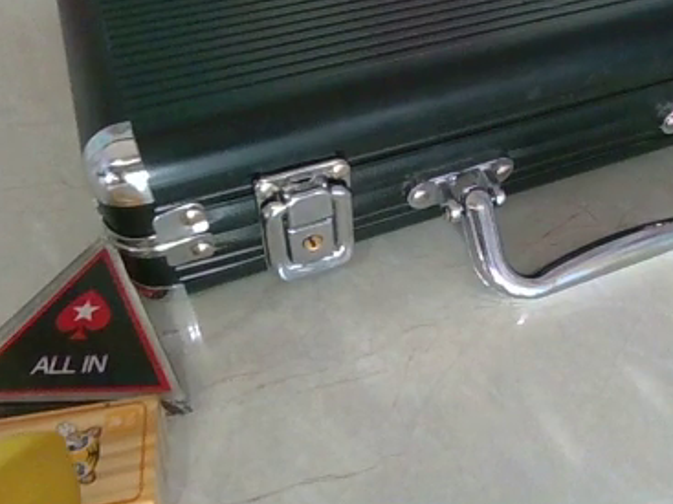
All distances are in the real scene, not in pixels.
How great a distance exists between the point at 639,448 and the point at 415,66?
122 mm

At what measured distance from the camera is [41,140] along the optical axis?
28.5cm

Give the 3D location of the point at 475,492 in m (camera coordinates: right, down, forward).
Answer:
(0.036, 0.062, 0.189)

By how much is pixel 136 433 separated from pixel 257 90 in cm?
9.3

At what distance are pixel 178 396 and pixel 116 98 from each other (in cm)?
8.1

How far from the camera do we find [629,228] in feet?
0.79

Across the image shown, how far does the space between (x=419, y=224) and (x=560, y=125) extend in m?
0.06

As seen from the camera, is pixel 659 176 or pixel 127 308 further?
pixel 659 176

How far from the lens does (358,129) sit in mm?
195

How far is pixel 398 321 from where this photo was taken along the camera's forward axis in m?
0.22

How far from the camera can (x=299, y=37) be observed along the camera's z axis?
8.24 inches

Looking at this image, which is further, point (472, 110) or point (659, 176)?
point (659, 176)

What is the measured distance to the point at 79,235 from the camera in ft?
0.83

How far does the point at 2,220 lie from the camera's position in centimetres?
26.0

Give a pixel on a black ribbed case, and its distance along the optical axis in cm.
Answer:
(470, 30), 20.9 cm

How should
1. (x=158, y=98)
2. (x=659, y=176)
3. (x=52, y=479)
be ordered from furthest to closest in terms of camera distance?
(x=659, y=176) > (x=158, y=98) > (x=52, y=479)

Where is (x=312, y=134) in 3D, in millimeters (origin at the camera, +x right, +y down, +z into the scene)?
(-6, -31, 192)

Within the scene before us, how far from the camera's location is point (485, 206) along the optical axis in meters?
0.21
